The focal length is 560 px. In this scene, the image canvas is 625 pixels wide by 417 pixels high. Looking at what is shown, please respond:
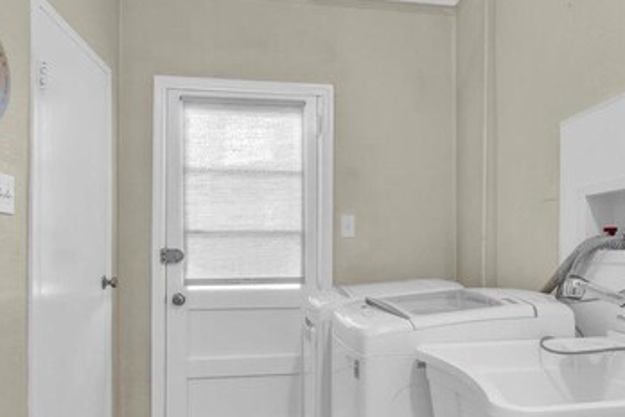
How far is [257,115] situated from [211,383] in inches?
56.0

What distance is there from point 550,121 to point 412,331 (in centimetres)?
104

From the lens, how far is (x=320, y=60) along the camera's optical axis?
310cm

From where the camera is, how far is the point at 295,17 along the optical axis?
10.2 ft

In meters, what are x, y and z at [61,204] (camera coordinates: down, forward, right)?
(0.00, 2.22, -0.91)

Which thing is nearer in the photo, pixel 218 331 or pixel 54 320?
pixel 54 320

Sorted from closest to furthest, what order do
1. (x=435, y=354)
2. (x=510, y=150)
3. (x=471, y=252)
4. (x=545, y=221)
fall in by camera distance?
(x=435, y=354) → (x=545, y=221) → (x=510, y=150) → (x=471, y=252)

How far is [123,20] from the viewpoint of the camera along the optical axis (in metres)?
3.06

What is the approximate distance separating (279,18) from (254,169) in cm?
80

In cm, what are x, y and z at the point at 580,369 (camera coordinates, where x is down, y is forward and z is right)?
(39, 126, 66)

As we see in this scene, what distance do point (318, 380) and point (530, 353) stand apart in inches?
33.5

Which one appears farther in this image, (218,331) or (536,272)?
(218,331)

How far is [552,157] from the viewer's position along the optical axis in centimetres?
192

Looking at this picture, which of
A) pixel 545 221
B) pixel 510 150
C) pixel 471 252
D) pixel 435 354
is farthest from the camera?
pixel 471 252

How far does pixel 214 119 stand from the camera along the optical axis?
307cm

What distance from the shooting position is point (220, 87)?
3025mm

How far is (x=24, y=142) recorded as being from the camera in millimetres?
1955

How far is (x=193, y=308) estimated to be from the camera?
2.93 metres

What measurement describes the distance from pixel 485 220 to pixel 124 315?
1.85 metres

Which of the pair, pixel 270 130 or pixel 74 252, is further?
pixel 270 130

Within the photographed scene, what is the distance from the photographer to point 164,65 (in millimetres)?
3048

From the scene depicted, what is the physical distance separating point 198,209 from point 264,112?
2.03 feet

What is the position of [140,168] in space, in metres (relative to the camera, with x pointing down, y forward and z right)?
(-0.19, 2.98, -0.84)
